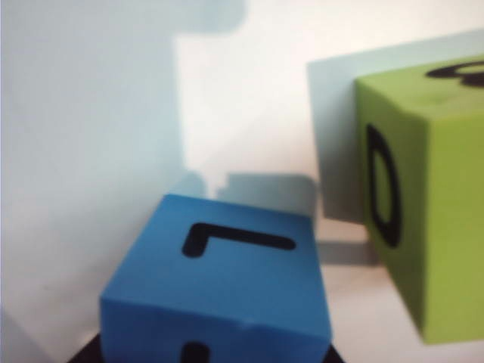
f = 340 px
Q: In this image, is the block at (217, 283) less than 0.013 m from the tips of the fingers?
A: No.
